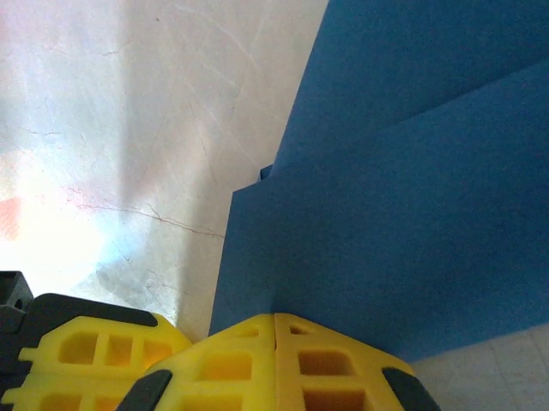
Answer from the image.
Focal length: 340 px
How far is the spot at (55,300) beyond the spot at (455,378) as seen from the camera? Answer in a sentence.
The camera's distance to the spot at (55,300) is greater than its distance to the spot at (455,378) by 4.3 centimetres.
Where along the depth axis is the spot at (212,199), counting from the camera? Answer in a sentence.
From the viewpoint of this photo, the spot at (212,199) is 9.5 centimetres away.
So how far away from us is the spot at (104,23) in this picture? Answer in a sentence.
The z-distance from the camera to the spot at (104,23) is 10.0 centimetres.
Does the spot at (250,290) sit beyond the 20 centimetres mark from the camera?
No
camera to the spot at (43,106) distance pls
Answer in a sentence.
The spot at (43,106) lies at roughly 14.6 centimetres from the camera.
